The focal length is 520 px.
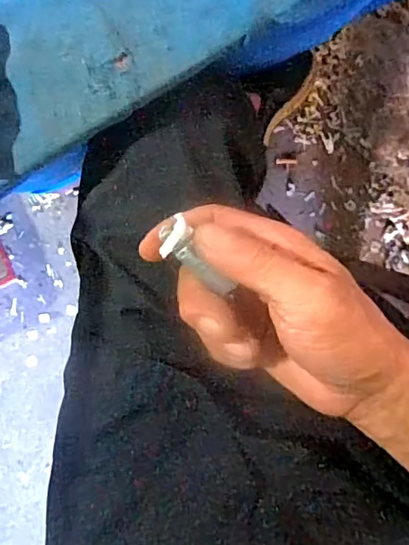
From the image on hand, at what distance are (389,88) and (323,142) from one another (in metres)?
0.145

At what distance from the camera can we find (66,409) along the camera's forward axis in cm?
44.9

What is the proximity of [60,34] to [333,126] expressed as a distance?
71.3 cm

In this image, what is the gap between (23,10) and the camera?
1.091 feet

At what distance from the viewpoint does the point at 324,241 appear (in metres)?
0.989

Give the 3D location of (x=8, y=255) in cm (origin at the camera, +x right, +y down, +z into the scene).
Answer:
(-39.3, -3.5, 100.7)

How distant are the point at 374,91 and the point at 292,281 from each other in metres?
0.795

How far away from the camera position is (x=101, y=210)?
0.390 metres

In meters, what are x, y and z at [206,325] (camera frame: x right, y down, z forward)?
(0.000, 0.025, 0.277)

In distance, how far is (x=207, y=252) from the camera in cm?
26.8

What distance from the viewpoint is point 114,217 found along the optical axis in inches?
15.44

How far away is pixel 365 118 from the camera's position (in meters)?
0.942

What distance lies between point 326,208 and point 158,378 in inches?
26.04

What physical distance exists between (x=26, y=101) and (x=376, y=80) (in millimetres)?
764

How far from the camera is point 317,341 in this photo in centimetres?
26.1

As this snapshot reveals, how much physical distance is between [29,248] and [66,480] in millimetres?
652

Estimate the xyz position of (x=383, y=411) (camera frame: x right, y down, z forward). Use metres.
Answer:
(0.090, 0.068, 0.296)

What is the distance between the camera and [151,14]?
33.1 centimetres
